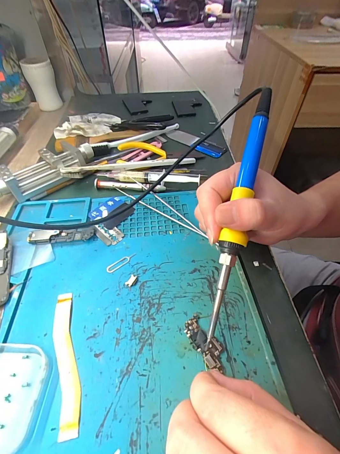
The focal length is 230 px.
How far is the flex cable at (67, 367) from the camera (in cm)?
17.8
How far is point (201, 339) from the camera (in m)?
0.177
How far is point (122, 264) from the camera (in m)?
0.231
